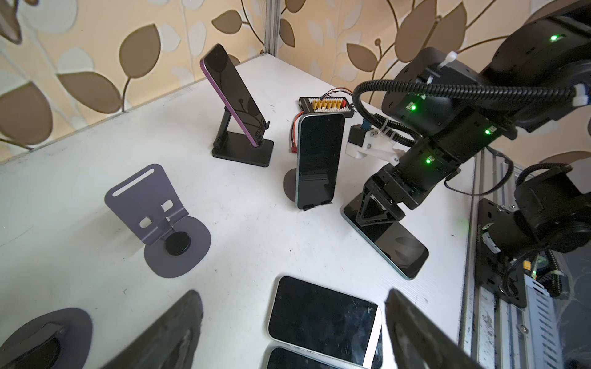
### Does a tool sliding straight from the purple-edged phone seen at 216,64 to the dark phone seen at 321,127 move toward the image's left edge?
no

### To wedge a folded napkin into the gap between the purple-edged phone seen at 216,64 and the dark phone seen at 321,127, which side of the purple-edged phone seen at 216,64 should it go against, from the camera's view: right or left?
right

